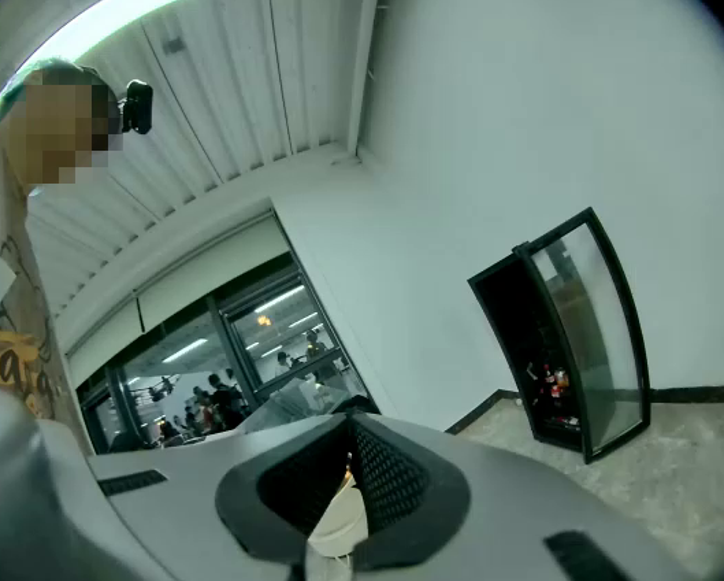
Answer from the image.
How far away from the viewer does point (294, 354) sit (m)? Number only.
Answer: 1.68
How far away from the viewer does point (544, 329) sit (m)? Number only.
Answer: 0.95
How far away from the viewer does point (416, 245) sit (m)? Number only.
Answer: 1.77
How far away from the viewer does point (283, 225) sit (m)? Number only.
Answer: 1.67
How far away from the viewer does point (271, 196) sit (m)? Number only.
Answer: 1.72
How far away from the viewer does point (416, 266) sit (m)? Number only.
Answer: 1.71
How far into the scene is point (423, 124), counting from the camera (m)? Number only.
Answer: 1.25
